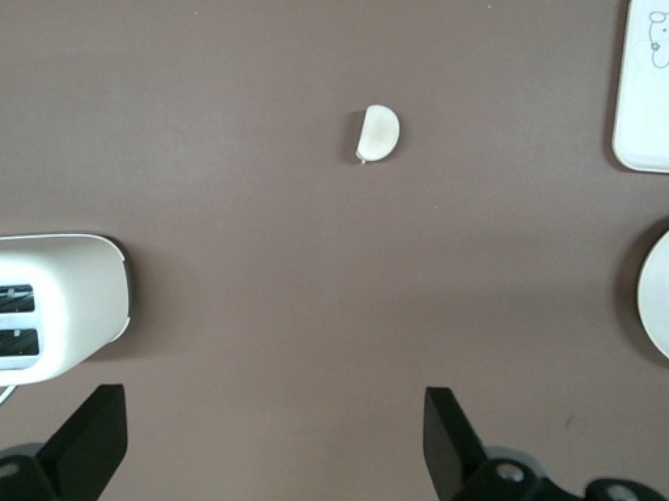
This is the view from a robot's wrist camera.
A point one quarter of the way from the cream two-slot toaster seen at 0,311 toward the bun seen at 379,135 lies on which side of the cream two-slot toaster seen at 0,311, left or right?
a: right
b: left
a
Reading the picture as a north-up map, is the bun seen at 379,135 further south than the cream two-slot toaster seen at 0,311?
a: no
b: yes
a
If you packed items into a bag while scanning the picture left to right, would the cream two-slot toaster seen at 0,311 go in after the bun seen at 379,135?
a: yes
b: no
b
